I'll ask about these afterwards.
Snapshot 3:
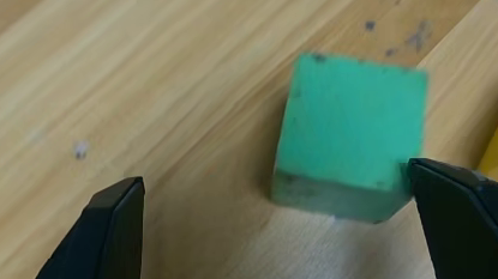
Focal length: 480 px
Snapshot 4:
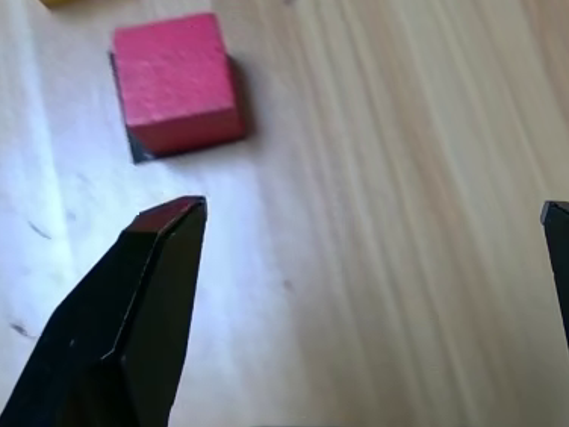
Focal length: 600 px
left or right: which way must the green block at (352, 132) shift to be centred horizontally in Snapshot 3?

left

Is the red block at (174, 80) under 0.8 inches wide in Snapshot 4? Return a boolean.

false

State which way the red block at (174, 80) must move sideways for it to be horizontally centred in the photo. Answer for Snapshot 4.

right

